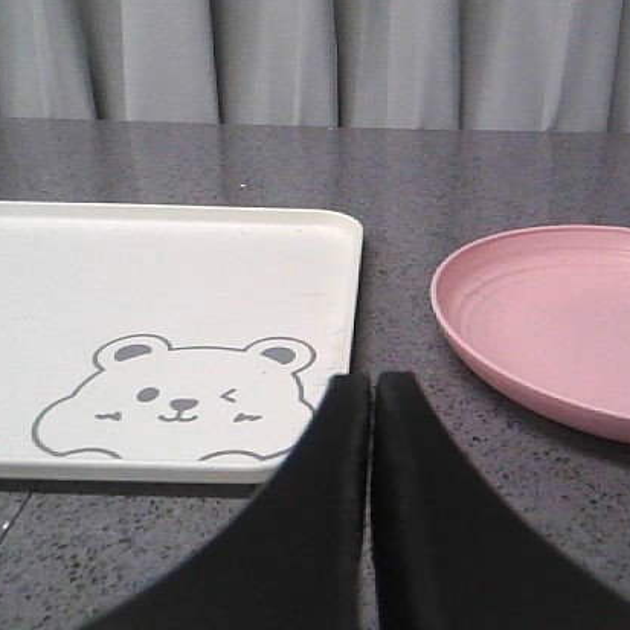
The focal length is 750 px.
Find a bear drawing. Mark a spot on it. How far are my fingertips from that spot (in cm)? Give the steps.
Where the fingertips would meet: pixel (375, 427), depth ≈ 12.0 cm
Bear drawing: pixel (163, 401), depth ≈ 32.5 cm
Ahead = object depth - fingertip depth = 32.5 - 12.0 = 20.5 cm
Right of the fingertips ≈ -9.1 cm
Down from the fingertips ≈ 4.0 cm
Straight-line distance = √(ahead² + right² + down²) = √(20.5² + (-9.1)² + 4.0²) = 22.8 cm
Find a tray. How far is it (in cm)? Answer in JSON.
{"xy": [75, 340], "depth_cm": 37.3}
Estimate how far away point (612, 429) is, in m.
0.288
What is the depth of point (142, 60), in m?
0.776
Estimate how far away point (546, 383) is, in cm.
33.8
